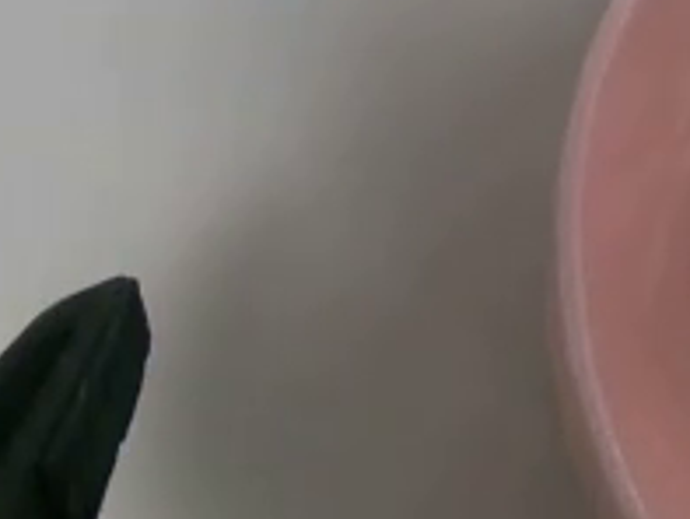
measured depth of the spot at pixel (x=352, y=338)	19.9 centimeters
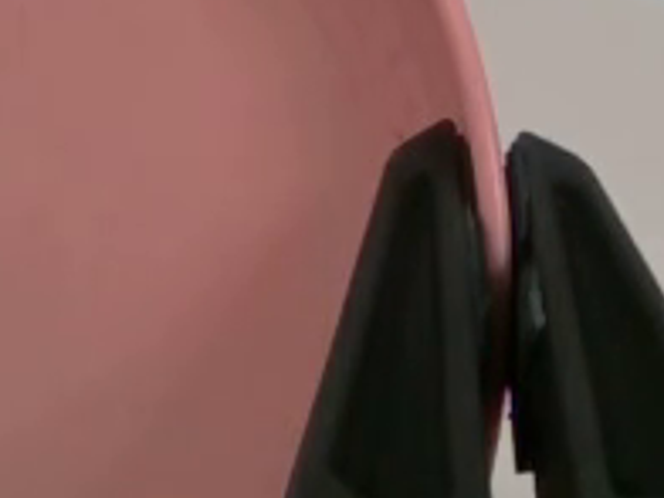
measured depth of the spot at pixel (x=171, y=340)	16.0 centimeters
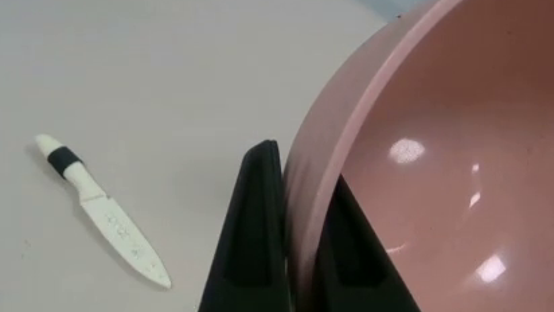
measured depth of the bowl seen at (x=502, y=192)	16.5 centimeters
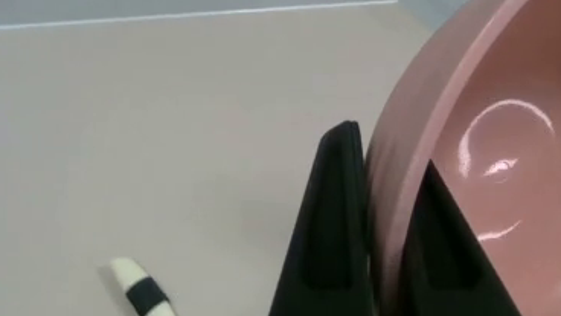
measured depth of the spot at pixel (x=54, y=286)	37.2 centimeters
